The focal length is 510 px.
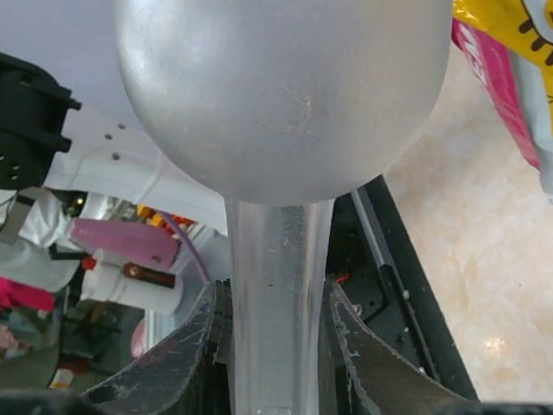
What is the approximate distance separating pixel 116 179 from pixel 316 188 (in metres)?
0.383

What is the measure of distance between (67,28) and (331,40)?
697 millimetres

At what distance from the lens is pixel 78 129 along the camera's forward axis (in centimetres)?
42.8

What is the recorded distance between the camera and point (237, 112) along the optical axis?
0.281 feet

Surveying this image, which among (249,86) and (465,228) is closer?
(249,86)

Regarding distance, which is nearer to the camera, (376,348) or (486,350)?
(376,348)

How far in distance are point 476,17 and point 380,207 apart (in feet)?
1.133

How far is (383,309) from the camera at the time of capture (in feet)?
1.724

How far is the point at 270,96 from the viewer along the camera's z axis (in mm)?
84

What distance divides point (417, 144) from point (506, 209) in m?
0.153

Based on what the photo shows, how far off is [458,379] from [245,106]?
0.423 metres

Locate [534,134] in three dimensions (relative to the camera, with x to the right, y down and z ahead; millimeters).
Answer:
(171, -48, 331)

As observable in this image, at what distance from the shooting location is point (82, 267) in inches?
35.21

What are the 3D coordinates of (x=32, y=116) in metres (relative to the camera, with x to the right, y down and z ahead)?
(-0.192, -0.071, 0.406)

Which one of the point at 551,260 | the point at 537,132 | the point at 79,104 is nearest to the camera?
the point at 537,132

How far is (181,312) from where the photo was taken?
910 mm

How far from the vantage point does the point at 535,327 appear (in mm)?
392

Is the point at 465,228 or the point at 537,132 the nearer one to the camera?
the point at 537,132

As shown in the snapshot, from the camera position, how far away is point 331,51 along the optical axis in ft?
0.267

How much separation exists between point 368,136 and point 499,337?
386 mm

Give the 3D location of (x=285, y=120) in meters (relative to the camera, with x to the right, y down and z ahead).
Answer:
(0.002, -0.015, 0.086)

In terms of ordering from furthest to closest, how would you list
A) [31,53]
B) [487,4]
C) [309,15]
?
[31,53], [487,4], [309,15]

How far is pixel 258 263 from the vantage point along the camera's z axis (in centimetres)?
11.3
